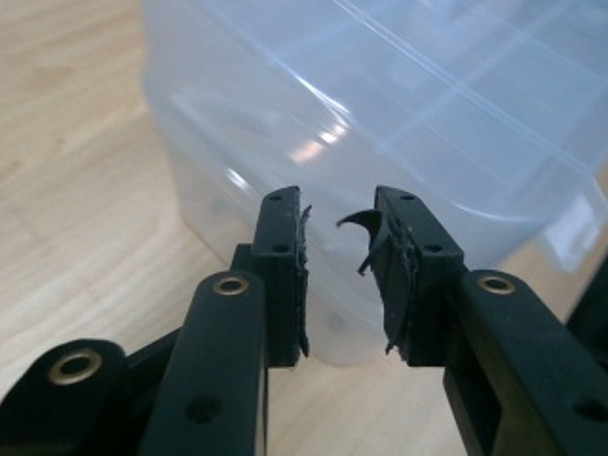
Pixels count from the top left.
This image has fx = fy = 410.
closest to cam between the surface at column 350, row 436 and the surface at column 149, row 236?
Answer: surface at column 350, row 436
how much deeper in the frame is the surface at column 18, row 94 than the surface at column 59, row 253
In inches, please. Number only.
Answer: 2.2
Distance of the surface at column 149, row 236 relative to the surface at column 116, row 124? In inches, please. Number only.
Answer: 4.1
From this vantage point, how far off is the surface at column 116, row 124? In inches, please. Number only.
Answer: 12.7
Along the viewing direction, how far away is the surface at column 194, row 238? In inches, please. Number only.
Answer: 11.2
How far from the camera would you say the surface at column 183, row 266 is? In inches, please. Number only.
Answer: 10.8
